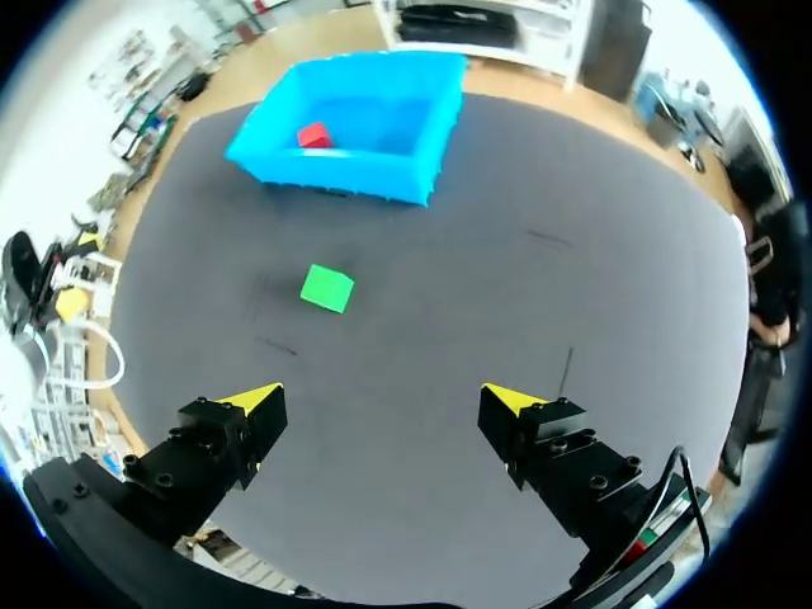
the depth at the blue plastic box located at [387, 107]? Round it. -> 27 centimetres
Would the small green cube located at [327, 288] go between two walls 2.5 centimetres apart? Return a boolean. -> false
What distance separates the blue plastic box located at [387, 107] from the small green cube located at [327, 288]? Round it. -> 24 centimetres
